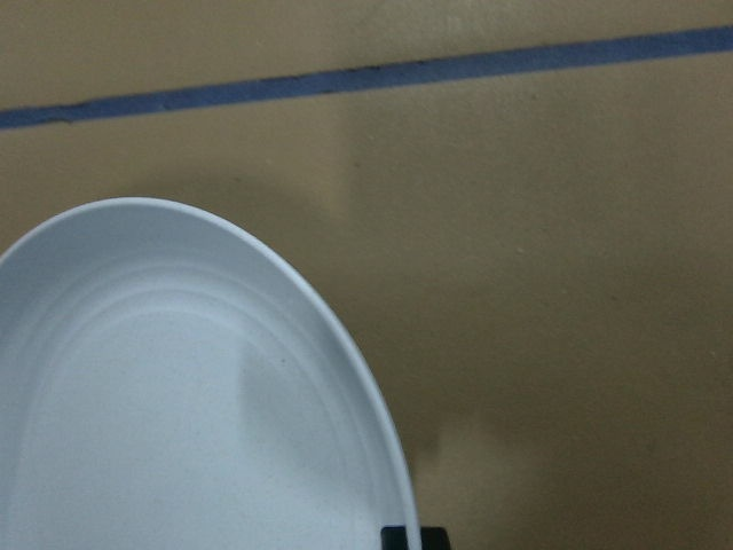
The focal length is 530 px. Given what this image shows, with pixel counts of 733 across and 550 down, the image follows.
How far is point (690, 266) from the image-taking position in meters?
0.205

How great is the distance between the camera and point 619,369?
206 mm

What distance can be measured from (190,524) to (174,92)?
19.1 centimetres

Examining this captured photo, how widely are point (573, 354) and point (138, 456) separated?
6.87 inches

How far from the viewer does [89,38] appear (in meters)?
0.266

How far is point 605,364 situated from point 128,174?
0.753ft

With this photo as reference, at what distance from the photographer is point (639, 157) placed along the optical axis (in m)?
0.211

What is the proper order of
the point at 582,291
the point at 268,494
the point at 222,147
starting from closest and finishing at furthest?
1. the point at 268,494
2. the point at 582,291
3. the point at 222,147

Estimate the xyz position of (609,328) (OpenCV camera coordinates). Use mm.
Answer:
(95, 22, 208)

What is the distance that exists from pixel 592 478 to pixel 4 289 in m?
0.241

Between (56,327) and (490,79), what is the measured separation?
0.208 m

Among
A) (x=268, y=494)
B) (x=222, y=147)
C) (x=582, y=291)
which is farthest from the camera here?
(x=222, y=147)

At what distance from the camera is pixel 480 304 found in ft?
0.715

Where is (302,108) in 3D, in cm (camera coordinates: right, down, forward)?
(-3.0, -7.5, 24.1)

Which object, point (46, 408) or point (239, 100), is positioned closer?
point (46, 408)

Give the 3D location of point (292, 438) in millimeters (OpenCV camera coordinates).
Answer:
(-27, 59, 188)

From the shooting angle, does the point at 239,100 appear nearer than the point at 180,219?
No

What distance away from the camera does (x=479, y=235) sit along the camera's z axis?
0.221m

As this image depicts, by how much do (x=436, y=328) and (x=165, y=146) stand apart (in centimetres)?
15.4

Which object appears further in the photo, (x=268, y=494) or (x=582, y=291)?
(x=582, y=291)

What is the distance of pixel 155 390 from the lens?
204 mm

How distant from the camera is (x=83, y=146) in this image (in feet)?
0.859

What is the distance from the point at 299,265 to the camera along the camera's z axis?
0.768 feet
